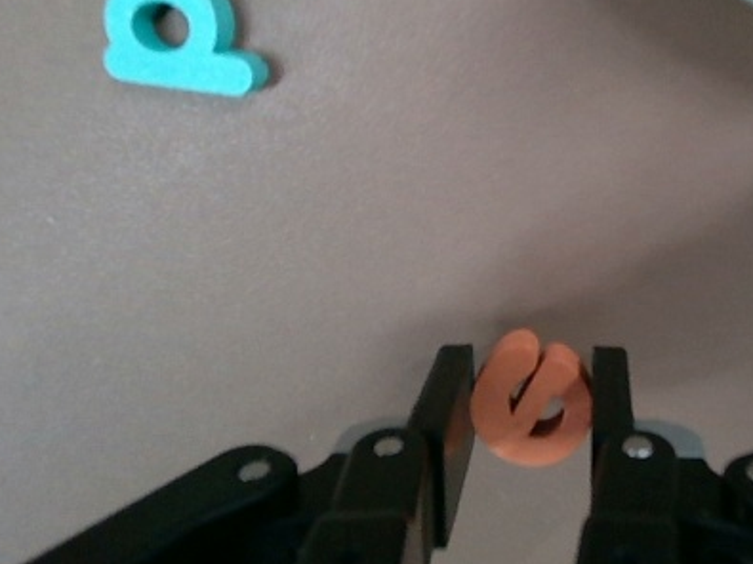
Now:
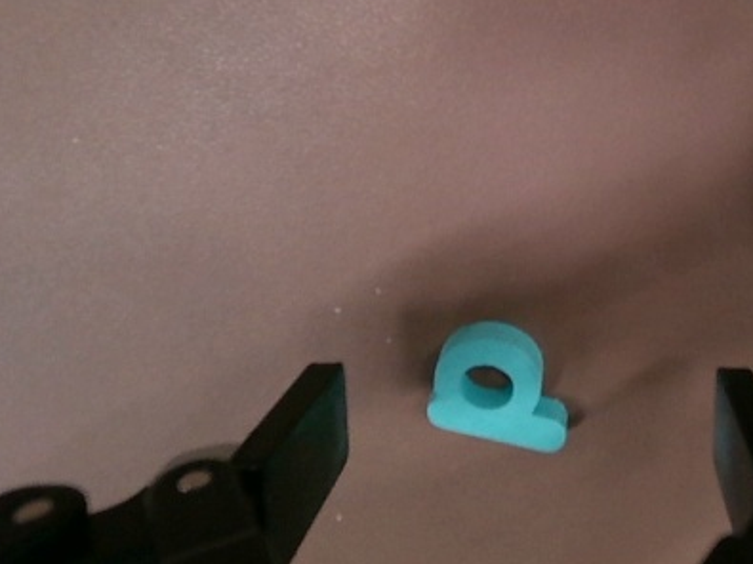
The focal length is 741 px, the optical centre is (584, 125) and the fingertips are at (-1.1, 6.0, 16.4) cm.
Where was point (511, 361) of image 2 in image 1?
out of view
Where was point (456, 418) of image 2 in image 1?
[134, 66]
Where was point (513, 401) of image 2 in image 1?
[191, 40]
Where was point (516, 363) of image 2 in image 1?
out of view
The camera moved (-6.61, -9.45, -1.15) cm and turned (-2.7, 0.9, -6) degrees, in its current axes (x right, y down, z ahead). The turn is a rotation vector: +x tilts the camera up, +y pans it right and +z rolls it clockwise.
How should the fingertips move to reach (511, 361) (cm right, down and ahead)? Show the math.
In image 1: out of view, so can't triangulate
Depth by eye ≈ 16.0 cm
Right of the camera = (x - centre x) × depth / focal length = (511 - 584) × 16.0 / 741 = -1.6 cm
Down from the camera = (y - centre y) × depth / focal length = (361 - 125) × 16.0 / 741 = 5.1 cm
From the fingertips = (right, down, depth) - fingertips = (-1.6, 5.1, 16.0) - (-1.1, 6.0, 16.4) = (-0.5, -0.9, -0.4) cm
Would closing now pinch that exact spot? yes
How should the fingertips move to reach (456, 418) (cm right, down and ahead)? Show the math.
In image 1: (134, 66)
Lens distortion: small
With the camera's turn undone = (134, 66) rotated by (2.7, -0.9, 6) degrees = (126, -18)
Shift in y = -18 - 418 = -436 px
Pixels from centre = -18 - 125 = -143 px
Depth = (focal length × move down - pixels from centre × move ahead) / shift = (741 × (-9.45) - (-143) × (-1.15)) / (-436) = (-7002.45 - 164.45) / (-436) = -7166.9 / (-436) = 16.4 cm
Right of the camera = (x - centre x) × depth / focal length = (456 - 584) × 16.4 / 741 = -2.8 cm
Down from the camera = (y - centre y) × depth / focal length = (418 - 125) × 16.4 / 741 = 6.5 cm
From the fingertips = (right, down, depth) - fingertips = (-2.8, 6.5, 16.4) - (-1.1, 6.0, 16.4) = (-1.7, 0.5, 0.0) cm
Would closing now pinch that exact spot? yes
